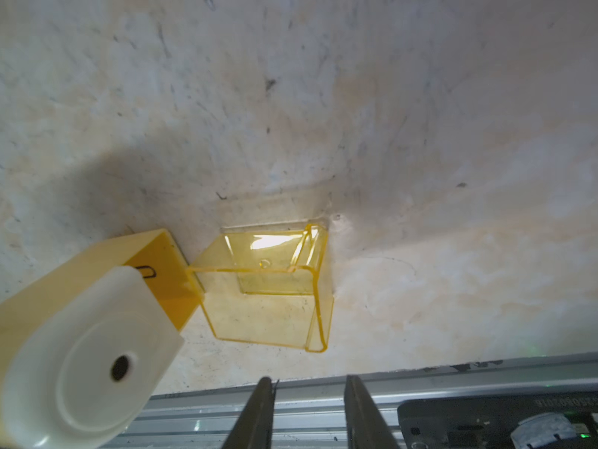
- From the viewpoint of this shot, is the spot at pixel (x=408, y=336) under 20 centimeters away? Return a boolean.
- true
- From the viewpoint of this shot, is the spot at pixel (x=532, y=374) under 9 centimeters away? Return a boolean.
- false
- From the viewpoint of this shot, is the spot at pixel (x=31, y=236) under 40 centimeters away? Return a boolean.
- true
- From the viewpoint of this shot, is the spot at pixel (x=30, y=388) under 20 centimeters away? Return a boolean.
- true
